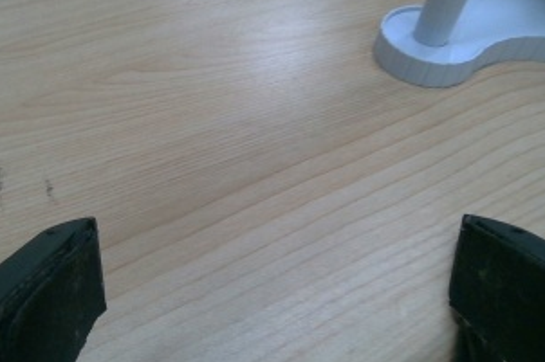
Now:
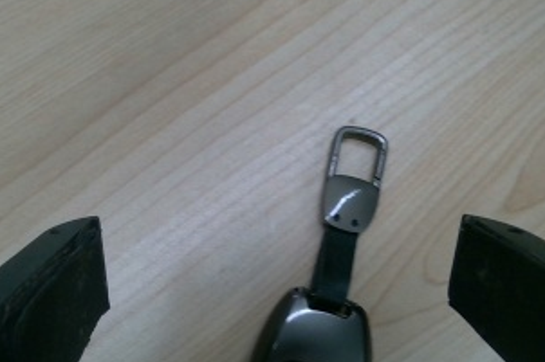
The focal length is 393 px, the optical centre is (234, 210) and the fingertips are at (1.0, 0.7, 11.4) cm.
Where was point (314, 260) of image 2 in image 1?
[450, 356]
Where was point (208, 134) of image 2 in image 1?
[338, 219]
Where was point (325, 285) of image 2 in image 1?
out of view
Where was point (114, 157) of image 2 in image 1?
[247, 226]
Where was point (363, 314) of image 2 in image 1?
out of view
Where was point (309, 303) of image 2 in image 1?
out of view
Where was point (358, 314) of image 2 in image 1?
out of view
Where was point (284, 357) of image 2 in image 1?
out of view
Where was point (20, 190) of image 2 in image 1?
[152, 240]
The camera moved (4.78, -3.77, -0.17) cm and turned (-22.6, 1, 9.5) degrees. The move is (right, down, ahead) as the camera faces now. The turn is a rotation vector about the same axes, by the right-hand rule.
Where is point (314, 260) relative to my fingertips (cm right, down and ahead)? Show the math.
In image 1: (450, 356)
Lens distortion: small
Without the rotation = (450, 356) rotated by (22.6, -1, -9.5) degrees = (439, 160)
Disparity in x = 439 - 314 = 125 px
Pixels from centre = 439 - 234 = 205 px
Depth = (focal length × move right - pixels from centre × move ahead) / disparity = (393 × 4.78 - 205 × (-0.17)) / 125 = (1878.54 - (-34.85)) / 125 = 1913.39 / 125 = 15.3 cm
Right of the camera = (x - centre x) × depth / focal length = (314 - 234) × 15.3 / 393 = 3.1 cm
Down from the camera = (y - centre y) × depth / focal length = (260 - 210) × 15.3 / 393 = 1.9 cm
From the fingertips = (right, down, depth) - fingertips = (3.1, 1.9, 15.3) - (1.0, 0.7, 11.4) = (2.1, 1.2, 3.9) cm
Between the fingers? no
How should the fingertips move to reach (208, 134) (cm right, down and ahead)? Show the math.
In image 1: (338, 219)
Lens distortion: small
Without the rotation = (338, 219) rotated by (22.6, -1, -9.5) degrees = (325, 39)
Disparity in x = 325 - 208 = 117 px
Pixels from centre = 325 - 234 = 91 px
Depth = (focal length × move right - pixels from centre × move ahead) / disparity = (393 × 4.78 - 91 × (-0.17)) / 117 = (1878.54 - (-15.47)) / 117 = 1894.01 / 117 = 16.2 cm
Right of the camera = (x - centre x) × depth / focal length = (208 - 234) × 16.2 / 393 = -1.1 cm
Down from the camera = (y - centre y) × depth / focal length = (134 - 210) × 16.2 / 393 = -3.1 cm
From the fingertips = (right, down, depth) - fingertips = (-1.1, -3.1, 16.2) - (1.0, 0.7, 11.4) = (-2.1, -3.8, 4.8) cm
Between the fingers? no
